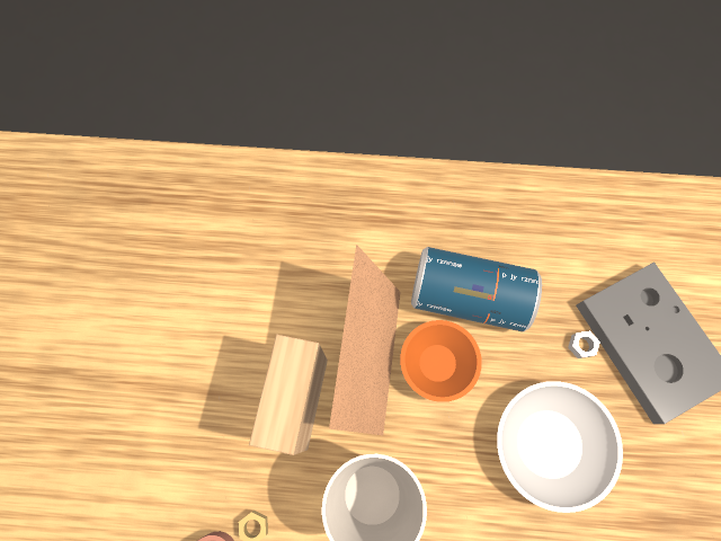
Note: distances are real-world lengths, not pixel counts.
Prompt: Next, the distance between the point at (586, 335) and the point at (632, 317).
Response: 5.1 cm

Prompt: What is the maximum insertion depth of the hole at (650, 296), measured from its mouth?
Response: 1.4 cm

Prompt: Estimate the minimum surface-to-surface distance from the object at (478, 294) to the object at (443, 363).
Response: 0.6 cm

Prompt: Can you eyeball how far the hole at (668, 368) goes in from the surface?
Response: 1.1 cm

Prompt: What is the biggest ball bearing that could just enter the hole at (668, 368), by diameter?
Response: 2.9 cm

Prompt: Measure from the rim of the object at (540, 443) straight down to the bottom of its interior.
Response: 3.0 cm

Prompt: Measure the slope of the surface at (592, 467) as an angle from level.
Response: 46°

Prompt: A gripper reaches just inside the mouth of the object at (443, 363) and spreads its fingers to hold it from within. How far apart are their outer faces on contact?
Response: 7.2 cm

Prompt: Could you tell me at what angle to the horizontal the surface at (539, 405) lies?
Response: 43°

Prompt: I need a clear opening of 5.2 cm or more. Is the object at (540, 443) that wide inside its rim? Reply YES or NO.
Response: YES

